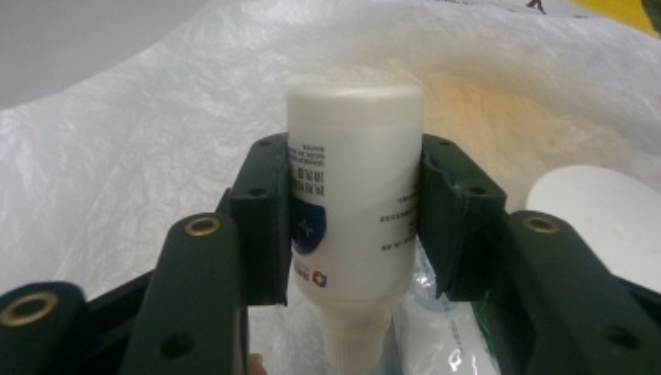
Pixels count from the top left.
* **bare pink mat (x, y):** can't see any bare pink mat
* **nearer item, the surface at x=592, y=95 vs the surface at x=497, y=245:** the surface at x=497, y=245
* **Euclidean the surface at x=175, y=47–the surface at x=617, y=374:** 0.208 m
